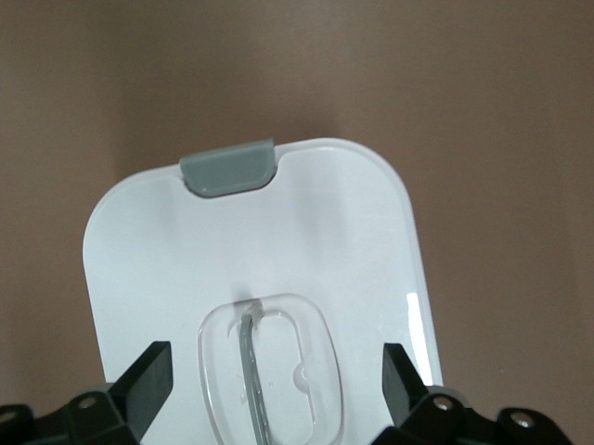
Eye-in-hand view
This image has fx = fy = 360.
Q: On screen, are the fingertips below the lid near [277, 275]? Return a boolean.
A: True
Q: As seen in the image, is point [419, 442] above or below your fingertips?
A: Below
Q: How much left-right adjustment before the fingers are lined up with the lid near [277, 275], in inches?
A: Left: 0.2 in
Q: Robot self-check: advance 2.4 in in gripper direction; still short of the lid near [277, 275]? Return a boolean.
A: True
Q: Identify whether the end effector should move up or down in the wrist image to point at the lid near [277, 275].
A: Up
